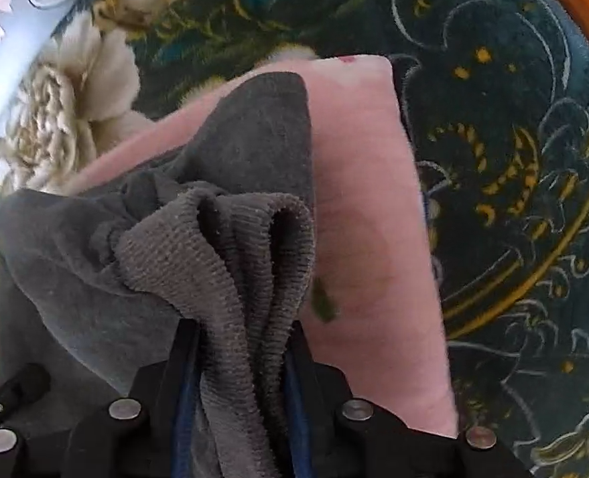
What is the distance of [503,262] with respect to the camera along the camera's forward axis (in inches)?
8.66

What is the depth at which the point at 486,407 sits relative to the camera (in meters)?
0.23

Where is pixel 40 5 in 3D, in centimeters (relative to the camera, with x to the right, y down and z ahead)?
(-22.7, -21.8, 28.3)

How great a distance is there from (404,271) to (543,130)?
0.401 feet

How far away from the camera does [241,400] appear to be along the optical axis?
10.3cm

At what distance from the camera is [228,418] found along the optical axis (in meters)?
0.10

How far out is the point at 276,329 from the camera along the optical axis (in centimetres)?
11.0

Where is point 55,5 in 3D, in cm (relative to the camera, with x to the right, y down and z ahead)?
(-21.4, -21.8, 29.0)

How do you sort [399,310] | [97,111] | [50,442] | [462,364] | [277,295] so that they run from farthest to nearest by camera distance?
[97,111], [462,364], [399,310], [277,295], [50,442]

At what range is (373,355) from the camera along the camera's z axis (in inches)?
7.35

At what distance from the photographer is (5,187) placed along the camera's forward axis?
38.8 cm

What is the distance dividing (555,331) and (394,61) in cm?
18.9

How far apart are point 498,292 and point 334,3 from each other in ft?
0.67

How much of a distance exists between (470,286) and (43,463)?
0.742 feet

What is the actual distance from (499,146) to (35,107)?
421mm

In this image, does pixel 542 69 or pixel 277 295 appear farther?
pixel 542 69

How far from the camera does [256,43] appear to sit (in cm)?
25.8

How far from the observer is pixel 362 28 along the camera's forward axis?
231 mm

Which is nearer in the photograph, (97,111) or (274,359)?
(274,359)

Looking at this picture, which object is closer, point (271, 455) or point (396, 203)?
point (271, 455)

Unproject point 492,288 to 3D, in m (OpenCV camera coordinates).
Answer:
(0.118, 0.030, 0.223)

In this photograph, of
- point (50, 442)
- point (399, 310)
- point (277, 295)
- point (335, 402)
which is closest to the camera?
point (50, 442)
